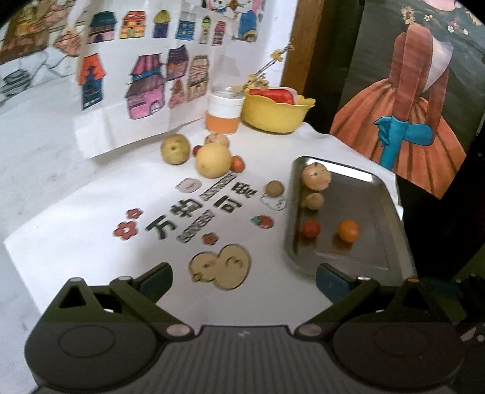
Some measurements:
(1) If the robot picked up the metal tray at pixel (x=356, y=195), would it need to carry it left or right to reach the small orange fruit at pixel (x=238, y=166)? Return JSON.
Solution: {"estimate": "left"}
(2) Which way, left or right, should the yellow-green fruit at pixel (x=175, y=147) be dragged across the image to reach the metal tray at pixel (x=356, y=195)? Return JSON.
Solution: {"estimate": "right"}
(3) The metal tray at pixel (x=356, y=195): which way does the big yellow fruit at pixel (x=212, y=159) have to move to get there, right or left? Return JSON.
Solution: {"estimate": "right"}
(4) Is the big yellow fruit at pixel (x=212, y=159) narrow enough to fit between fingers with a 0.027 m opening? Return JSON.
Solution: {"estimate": false}
